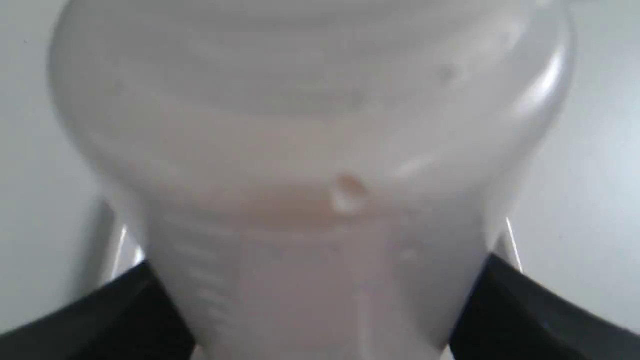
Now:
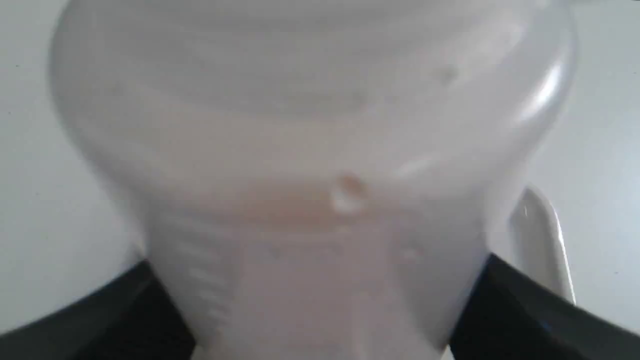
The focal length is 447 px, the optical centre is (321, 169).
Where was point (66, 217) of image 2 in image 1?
[9, 241]
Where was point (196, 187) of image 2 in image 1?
[140, 197]
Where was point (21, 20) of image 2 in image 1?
out of view
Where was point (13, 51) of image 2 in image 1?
out of view
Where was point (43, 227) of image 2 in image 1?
out of view
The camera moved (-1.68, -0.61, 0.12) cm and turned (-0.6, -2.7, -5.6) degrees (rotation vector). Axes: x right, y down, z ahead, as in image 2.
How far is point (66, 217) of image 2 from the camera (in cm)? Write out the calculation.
In image 1: (9, 241)
Lens distortion: small
Without the rotation = (9, 241) rotated by (0.6, 2.7, 5.6) degrees = (35, 205)
Disparity in x = 35 - 66 = -31 px
Pixels from centre = 35 - 321 = -286 px
Depth = (focal length · move right - pixels from centre · move ahead) / disparity = (447 · (-1.68) - (-286) · 0.12) / (-31) = (-750.96 - (-34.32)) / (-31) = -716.64 / (-31) = 23.1 cm
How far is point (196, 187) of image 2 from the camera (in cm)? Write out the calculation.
In image 1: (140, 197)
Lens distortion: small
Without the rotation = (140, 197) rotated by (0.6, 2.7, 5.6) degrees = (163, 175)
Disparity in x = 163 - 196 = -33 px
Pixels from centre = 163 - 321 = -158 px
Depth = (focal length · move right - pixels from centre · move ahead) / disparity = (447 · (-1.68) - (-158) · 0.12) / (-33) = (-750.96 - (-18.96)) / (-33) = -732 / (-33) = 22.2 cm
